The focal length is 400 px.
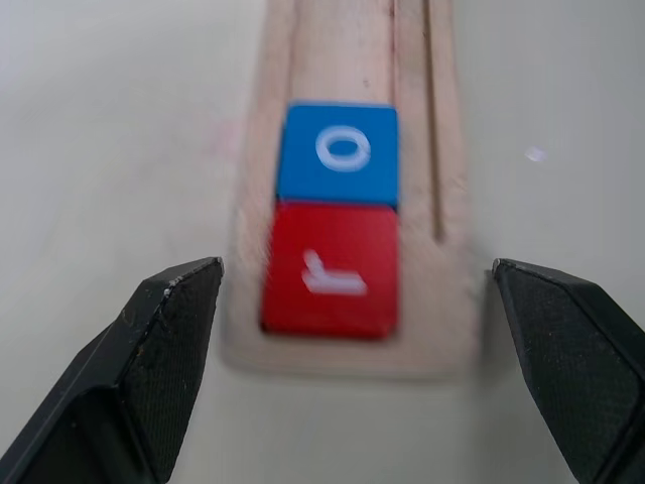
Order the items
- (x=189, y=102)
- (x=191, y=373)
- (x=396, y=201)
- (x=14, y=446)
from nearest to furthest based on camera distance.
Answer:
(x=14, y=446)
(x=191, y=373)
(x=396, y=201)
(x=189, y=102)

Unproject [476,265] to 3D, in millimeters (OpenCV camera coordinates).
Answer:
(40, 6, 103)

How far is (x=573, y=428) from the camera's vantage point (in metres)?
0.070

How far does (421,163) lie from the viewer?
0.364ft

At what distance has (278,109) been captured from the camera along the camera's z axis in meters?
0.119

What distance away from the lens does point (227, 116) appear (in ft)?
0.404

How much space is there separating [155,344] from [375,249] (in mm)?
52

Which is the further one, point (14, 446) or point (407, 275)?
point (407, 275)

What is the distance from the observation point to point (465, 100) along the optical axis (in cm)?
12.4

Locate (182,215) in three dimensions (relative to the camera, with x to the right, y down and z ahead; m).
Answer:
(-0.039, -0.008, 0.111)

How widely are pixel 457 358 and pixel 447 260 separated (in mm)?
24

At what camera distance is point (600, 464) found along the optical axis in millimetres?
63

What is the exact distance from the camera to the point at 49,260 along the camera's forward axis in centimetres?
10.6

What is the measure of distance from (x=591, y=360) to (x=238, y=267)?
0.252ft

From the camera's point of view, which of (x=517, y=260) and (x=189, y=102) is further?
(x=189, y=102)

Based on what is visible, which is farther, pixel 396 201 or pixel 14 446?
pixel 396 201

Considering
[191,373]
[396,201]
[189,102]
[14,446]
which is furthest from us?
[189,102]

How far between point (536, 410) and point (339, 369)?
0.046m

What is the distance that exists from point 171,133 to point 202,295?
0.193ft

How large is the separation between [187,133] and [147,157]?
1.4 cm

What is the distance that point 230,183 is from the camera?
114 mm

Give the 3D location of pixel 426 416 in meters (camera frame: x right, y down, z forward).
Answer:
(0.024, 0.040, 0.090)

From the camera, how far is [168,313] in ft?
0.235
